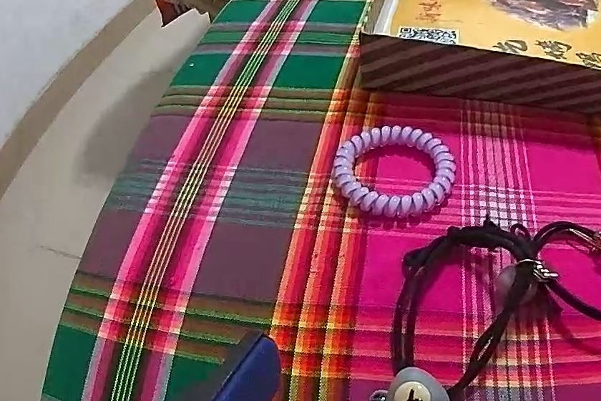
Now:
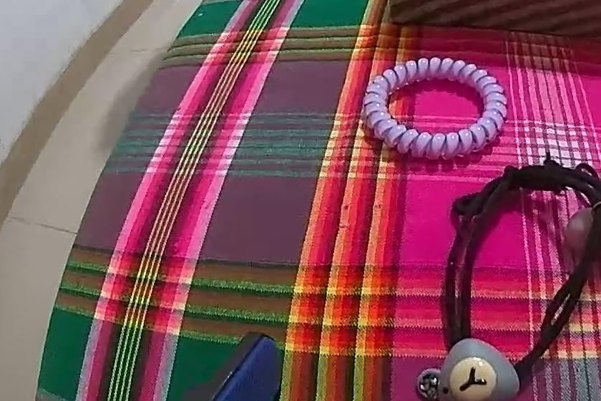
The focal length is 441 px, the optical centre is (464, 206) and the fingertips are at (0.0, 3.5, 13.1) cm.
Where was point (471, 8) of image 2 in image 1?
[431, 79]
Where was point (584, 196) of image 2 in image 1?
[513, 254]
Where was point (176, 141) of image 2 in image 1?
[171, 186]
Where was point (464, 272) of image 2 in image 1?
[409, 314]
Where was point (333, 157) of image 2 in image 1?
[307, 211]
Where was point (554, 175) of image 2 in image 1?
[488, 235]
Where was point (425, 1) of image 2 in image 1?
[391, 72]
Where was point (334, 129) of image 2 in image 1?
[308, 186]
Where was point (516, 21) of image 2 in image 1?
[472, 91]
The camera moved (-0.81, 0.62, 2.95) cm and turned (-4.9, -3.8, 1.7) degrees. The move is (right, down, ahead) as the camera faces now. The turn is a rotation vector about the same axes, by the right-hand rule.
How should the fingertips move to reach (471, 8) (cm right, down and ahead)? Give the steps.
Match in image 1: (431, 79)
Lens distortion: too large to triangulate
Estimated depth ≈ 19.0 cm
Right of the camera ≈ 0.3 cm
Down from the camera ≈ -9.2 cm
Offset = (right, down, depth) - fingertips = (0.3, -9.2, 19.0) - (0.0, 3.5, 13.1) = (0.3, -12.7, 5.9) cm
Is that point where the fingertips would close? no
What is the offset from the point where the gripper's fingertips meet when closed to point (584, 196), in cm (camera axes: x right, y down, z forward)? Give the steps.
Match in image 1: (513, 254)
Lens distortion: too large to triangulate
Estimated depth ≈ 15.0 cm
Right of the camera = (x - centre x) × depth / focal length = (584 - 464) × 15.0 / 441 = 4.1 cm
Down from the camera = (y - centre y) × depth / focal length = (196 - 206) × 15.0 / 441 = -0.3 cm
Offset = (right, down, depth) - fingertips = (4.1, -0.3, 15.0) - (0.0, 3.5, 13.1) = (4.1, -3.8, 1.9) cm
Is that point where the fingertips would close? no
